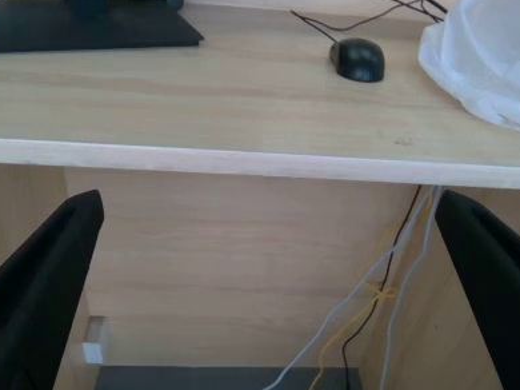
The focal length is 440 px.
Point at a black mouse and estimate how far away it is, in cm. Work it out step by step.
Pixel: (358, 60)
Opposite edges: (331, 60), (384, 60)
Apparent span = 384 - 331 = 53 px
Physical span ≈ 5.5 cm
Distance = focal length * physical span / apparent span = 440 * 5.5 / 53 = 45.7 cm
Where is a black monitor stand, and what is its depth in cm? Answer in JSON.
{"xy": [115, 12], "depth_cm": 53.6}
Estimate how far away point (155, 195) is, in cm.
87.9
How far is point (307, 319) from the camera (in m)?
1.133
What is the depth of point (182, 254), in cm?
98.3
